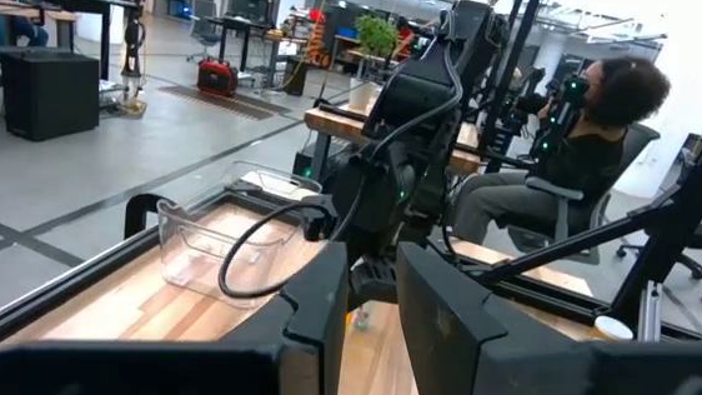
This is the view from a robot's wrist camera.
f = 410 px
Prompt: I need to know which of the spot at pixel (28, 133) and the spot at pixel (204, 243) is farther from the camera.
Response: The spot at pixel (28, 133) lies farther out.

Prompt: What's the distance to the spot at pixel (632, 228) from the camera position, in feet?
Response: Maybe 2.0 feet.

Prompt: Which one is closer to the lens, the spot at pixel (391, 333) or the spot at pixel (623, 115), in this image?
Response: The spot at pixel (391, 333) sits closer.

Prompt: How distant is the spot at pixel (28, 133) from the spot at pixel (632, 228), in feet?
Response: The distance is about 11.6 feet.

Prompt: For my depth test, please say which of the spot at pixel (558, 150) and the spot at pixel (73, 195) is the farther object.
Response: It would be the spot at pixel (73, 195).

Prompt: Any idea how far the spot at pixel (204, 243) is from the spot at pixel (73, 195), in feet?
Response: It comes to 7.7 feet.

